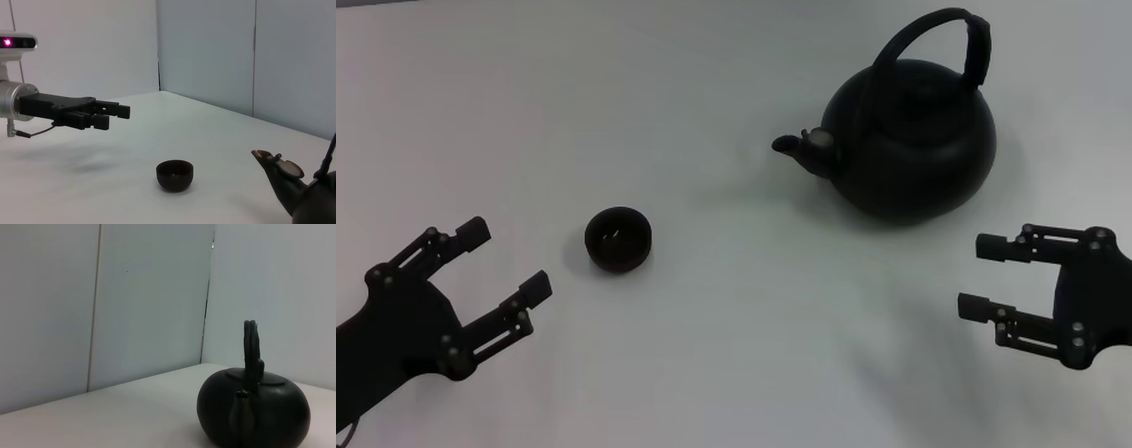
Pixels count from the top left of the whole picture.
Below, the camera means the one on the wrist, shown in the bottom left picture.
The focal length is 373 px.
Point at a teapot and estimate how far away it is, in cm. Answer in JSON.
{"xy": [254, 419], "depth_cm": 39.7}
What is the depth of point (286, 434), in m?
0.409
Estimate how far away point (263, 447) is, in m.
0.410
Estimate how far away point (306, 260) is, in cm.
80.0
